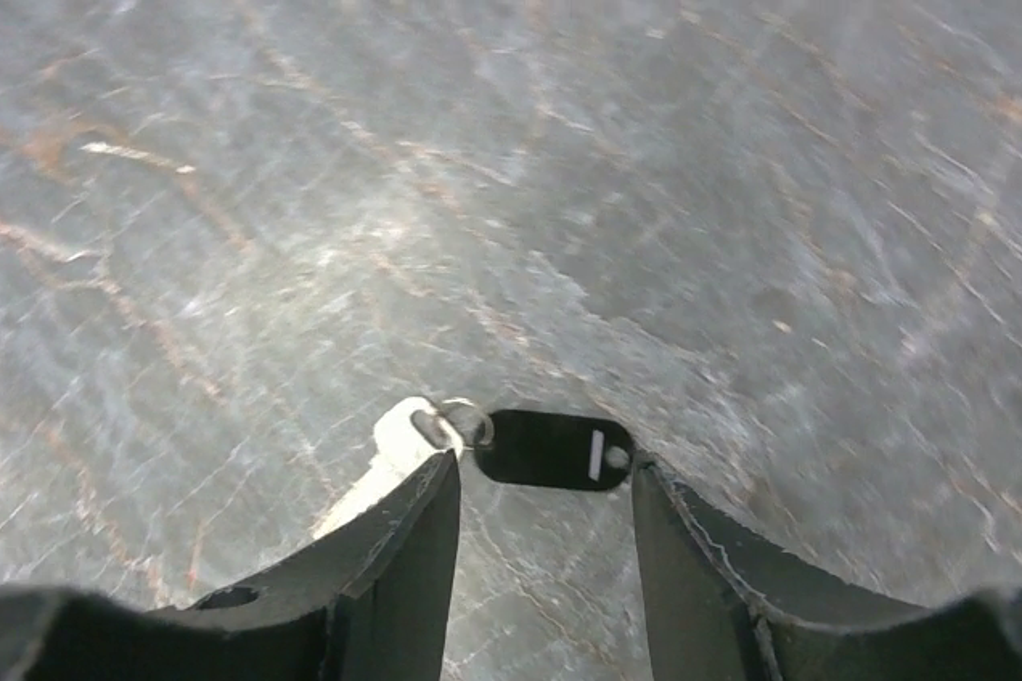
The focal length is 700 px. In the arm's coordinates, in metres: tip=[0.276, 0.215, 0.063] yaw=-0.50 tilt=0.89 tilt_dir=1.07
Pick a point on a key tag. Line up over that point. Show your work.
Key tag: pixel (558, 450)
Going straight down, the gripper lands at: (547, 443)
Offset right in the image ≈ 0.004 m
Offset up in the image ≈ -0.003 m
Image right, in the arm's axes = (cos(yaw), sin(yaw)) = (cos(-0.50), sin(-0.50)) = (0.878, -0.479)
Image up, in the arm's axes = (-sin(yaw), cos(yaw)) = (0.479, 0.878)
Move = offset right × image right + offset up × image up = 0.004 × (0.878, -0.479) + (-0.003) × (0.479, 0.878) = (0.002, -0.005) m
Goal = tip + move = (0.276, 0.215) + (0.002, -0.005) = (0.278, 0.210) m
Length of the move = √(0.002² + (-0.005)²) = 0.005 m
Already lined up (within 0.02 m)? 0.005 < 0.02, so yes
